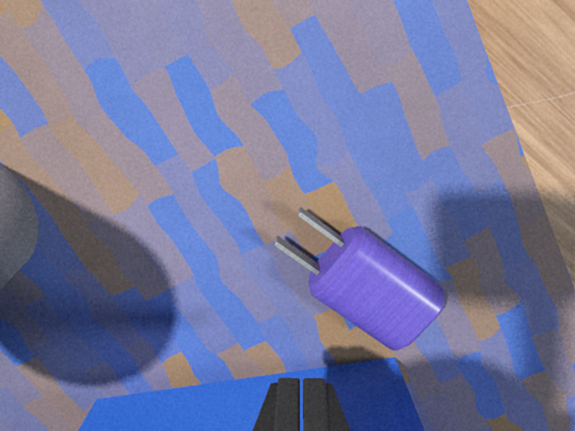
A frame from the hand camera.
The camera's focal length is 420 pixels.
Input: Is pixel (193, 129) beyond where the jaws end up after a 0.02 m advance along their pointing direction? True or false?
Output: true
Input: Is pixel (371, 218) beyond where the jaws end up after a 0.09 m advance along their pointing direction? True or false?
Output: false
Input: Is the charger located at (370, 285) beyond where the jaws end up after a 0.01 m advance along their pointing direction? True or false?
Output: true
